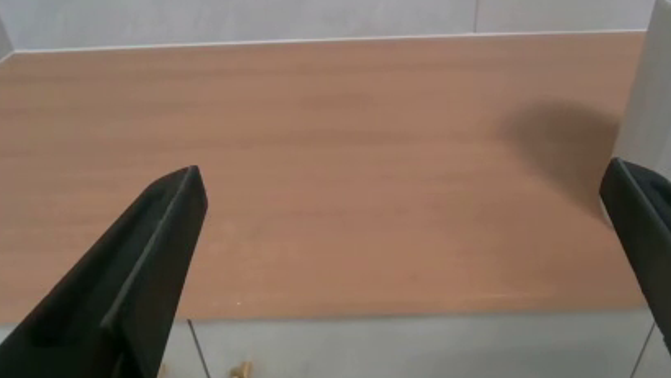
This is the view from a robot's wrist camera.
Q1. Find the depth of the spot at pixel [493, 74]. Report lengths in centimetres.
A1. I'd estimate 77.6 cm.

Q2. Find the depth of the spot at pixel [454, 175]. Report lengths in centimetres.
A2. I'd estimate 56.1 cm.

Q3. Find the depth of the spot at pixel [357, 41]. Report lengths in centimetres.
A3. I'd estimate 91.0 cm.

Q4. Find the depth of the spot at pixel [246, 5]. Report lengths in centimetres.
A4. I'd estimate 89.3 cm.

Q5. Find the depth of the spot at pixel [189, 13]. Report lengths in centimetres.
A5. I'd estimate 90.1 cm.

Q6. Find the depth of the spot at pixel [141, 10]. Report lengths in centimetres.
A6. I'd estimate 89.9 cm.

